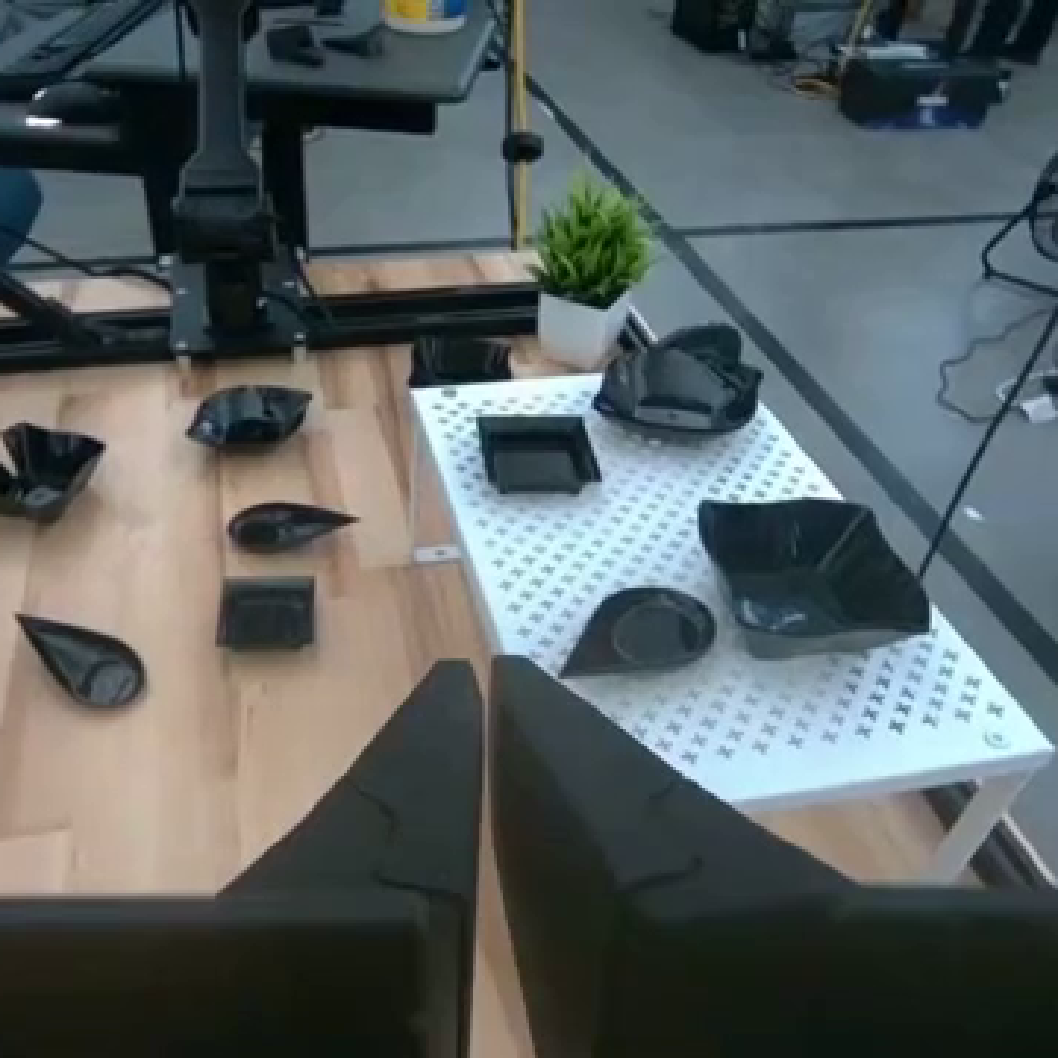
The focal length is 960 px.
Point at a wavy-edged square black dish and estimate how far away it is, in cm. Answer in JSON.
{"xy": [536, 445], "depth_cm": 54.7}
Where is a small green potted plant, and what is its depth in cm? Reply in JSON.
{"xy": [595, 233], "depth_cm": 80.9}
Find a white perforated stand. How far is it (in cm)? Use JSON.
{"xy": [889, 721], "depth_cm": 41.1}
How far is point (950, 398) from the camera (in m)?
2.497
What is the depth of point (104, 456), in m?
0.774
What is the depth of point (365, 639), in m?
0.628
